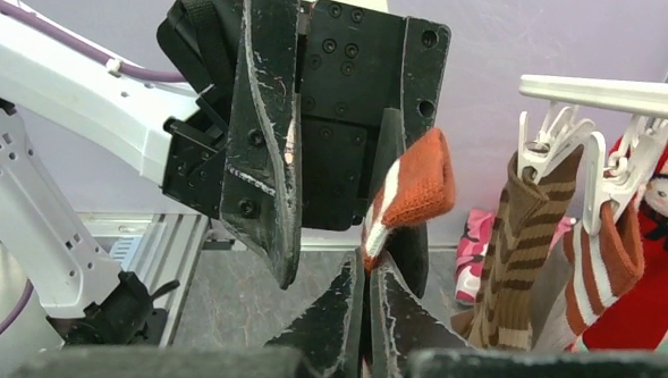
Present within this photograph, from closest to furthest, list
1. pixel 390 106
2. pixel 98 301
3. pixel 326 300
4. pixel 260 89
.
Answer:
pixel 326 300
pixel 260 89
pixel 390 106
pixel 98 301

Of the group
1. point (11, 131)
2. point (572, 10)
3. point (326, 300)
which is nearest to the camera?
point (326, 300)

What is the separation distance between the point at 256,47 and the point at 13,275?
710 millimetres

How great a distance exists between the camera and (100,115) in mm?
336

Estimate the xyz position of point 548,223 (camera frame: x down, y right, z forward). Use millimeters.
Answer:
(19, 119, 262)

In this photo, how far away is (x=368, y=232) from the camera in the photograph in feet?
0.447

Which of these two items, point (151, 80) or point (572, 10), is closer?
point (151, 80)

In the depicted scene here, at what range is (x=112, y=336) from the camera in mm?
509

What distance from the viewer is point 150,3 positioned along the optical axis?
660 mm

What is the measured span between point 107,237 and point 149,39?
31.8 cm

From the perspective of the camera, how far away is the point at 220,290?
0.714m

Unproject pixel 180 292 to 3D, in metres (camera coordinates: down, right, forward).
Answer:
(0.146, -0.214, 0.708)

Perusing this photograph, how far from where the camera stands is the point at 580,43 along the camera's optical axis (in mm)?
681

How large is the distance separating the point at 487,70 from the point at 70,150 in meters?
0.638

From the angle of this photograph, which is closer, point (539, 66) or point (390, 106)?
point (390, 106)

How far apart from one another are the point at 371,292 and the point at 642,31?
2.464 feet

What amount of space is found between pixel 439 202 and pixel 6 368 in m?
0.670

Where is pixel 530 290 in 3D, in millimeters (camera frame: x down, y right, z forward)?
(62, 120, 289)

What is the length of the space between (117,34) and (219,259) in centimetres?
34.4

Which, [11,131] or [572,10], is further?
[572,10]

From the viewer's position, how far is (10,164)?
0.423 metres

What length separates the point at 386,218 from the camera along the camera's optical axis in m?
0.126

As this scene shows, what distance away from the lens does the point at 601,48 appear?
26.94 inches
